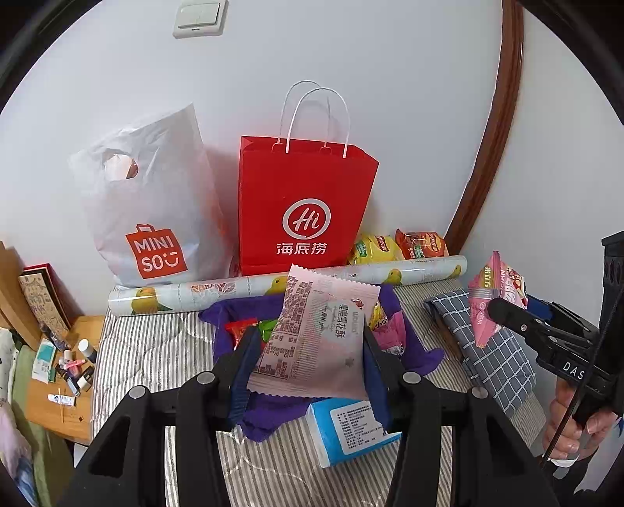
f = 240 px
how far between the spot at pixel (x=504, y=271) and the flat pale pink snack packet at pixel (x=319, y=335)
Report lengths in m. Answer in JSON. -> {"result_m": 0.163}
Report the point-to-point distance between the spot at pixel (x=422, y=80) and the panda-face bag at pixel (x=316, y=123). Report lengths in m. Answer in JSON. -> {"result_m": null}
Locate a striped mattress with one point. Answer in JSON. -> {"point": [148, 351]}
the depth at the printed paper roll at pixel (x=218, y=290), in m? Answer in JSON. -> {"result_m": 0.386}
